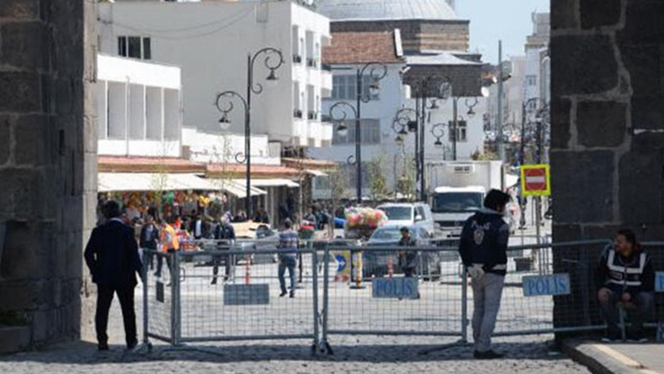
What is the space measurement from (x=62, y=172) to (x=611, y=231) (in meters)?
6.13

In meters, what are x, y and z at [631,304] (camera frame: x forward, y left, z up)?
(20.34, -2.94, -1.15)

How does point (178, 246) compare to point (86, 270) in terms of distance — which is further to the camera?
point (178, 246)

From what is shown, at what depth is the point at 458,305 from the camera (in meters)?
22.2

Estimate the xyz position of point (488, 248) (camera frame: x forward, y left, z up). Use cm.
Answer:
(2021, -153, -60)

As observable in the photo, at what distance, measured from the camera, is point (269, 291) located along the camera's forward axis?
22220 mm

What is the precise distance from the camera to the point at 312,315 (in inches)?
883

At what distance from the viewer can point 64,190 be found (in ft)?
75.5

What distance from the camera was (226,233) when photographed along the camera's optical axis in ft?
164

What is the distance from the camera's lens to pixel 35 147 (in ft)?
71.4

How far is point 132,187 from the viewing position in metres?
60.9

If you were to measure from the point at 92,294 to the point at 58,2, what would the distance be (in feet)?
12.1

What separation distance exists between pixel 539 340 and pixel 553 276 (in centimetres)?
202

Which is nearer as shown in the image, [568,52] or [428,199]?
[568,52]

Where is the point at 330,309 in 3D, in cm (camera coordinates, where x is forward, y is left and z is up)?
(2269, 2, -134)

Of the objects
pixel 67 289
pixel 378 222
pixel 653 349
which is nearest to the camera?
pixel 653 349

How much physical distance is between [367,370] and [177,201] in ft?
165

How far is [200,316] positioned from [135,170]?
4207 cm

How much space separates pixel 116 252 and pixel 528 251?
14.4 ft

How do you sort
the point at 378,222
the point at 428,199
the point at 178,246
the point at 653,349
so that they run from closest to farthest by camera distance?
the point at 653,349 < the point at 178,246 < the point at 378,222 < the point at 428,199

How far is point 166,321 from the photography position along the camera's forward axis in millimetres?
21859

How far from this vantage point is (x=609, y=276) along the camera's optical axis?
20507mm

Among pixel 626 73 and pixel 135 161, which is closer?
pixel 626 73
